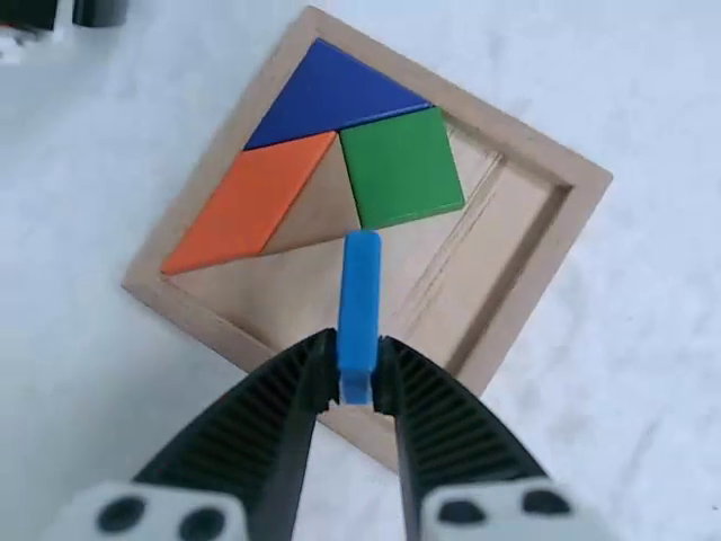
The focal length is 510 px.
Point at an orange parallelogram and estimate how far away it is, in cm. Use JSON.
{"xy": [254, 210], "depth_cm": 18.2}
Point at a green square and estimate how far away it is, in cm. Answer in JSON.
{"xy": [399, 170], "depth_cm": 18.0}
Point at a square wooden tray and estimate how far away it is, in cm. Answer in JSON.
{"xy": [497, 126], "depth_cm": 18.4}
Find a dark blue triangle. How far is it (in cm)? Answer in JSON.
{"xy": [332, 96], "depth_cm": 18.4}
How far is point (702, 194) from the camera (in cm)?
18.2
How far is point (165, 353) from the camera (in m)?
0.183
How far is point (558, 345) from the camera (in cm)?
17.8
